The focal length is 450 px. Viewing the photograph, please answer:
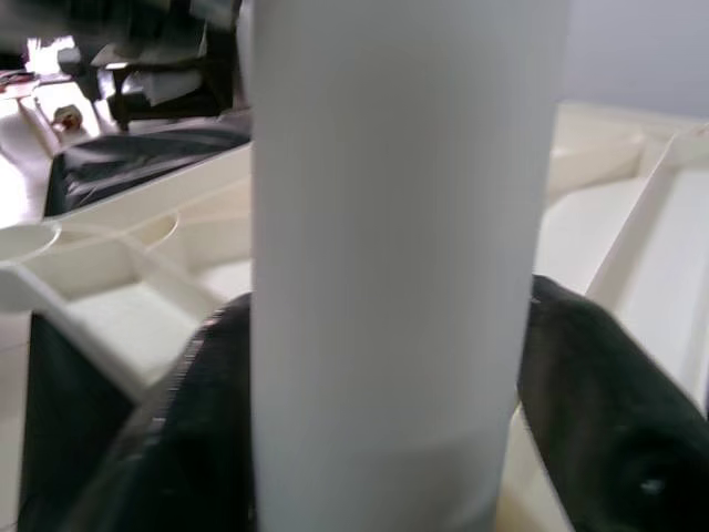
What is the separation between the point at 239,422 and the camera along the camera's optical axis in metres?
0.06

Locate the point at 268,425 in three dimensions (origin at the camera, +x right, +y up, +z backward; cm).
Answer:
(-1.1, -2.2, -6.1)

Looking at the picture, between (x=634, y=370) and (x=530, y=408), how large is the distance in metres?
0.02

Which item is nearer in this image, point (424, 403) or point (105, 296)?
point (424, 403)

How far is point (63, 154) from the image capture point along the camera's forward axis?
17.90 inches

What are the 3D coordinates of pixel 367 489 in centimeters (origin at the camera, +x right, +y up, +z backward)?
(0.2, -3.0, -5.8)

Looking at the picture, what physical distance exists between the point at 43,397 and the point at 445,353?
0.24 m

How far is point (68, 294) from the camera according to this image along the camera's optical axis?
0.24 m

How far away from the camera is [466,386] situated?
5.8 cm

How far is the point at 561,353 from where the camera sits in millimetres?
67

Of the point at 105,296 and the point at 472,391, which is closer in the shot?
the point at 472,391

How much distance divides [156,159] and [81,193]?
96 mm

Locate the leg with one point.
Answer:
(389, 277)

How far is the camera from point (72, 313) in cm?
22.9

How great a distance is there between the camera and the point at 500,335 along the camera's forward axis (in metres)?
0.06

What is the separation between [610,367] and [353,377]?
36mm

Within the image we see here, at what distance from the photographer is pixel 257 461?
0.203ft
